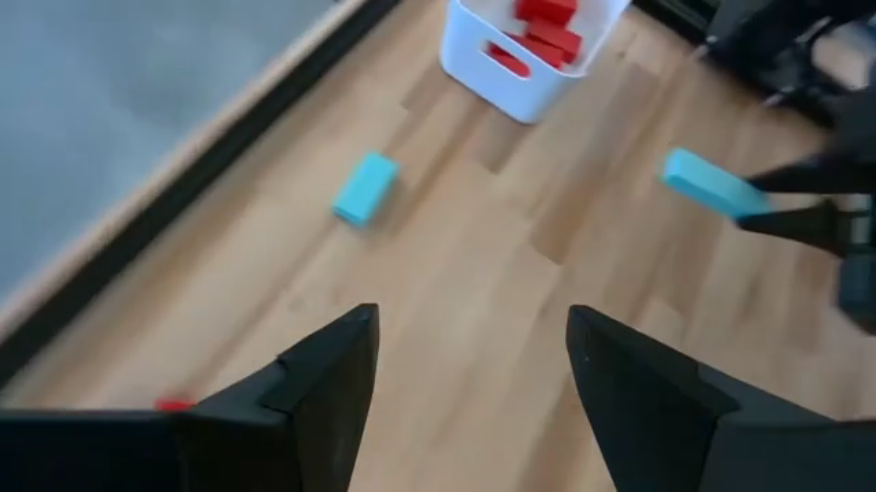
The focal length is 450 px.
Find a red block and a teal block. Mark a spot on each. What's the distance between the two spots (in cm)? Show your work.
Red block: pixel (542, 32), depth ≈ 47.2 cm
Teal block: pixel (357, 202), depth ≈ 35.7 cm
Difference in the image plane ≈ 26.3 cm
Depth difference = 47.2 − 35.7 = 11.5 cm
Total distance = √(difference in the image plane² + depth difference²) = √(26.3² + 11.5²) = 28.7 cm
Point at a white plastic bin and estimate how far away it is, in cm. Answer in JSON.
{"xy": [522, 96], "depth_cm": 41.2}
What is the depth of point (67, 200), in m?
1.130
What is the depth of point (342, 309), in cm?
34.1
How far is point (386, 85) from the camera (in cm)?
42.2
